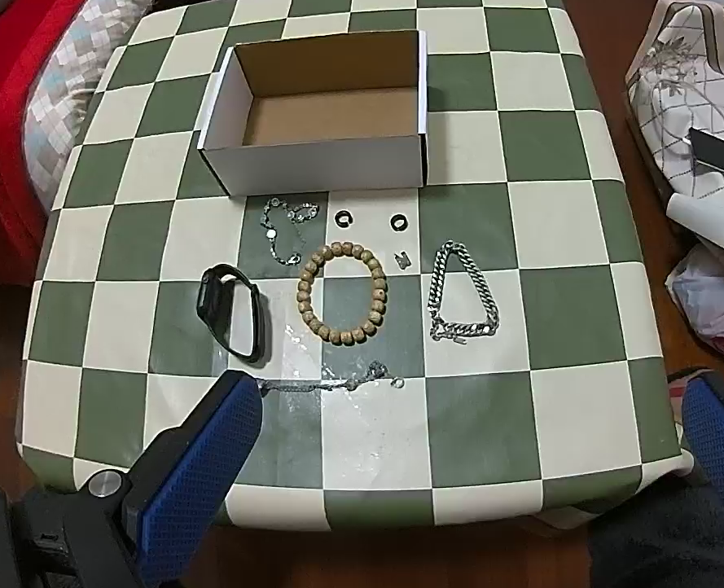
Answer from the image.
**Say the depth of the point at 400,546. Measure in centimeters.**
about 68.7 cm

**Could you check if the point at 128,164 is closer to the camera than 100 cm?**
yes

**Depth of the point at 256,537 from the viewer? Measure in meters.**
about 0.719 m

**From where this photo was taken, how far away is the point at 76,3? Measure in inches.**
about 21.6 in

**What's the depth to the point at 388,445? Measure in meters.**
about 0.334 m

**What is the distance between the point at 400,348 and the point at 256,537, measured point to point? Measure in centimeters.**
about 54.2 cm

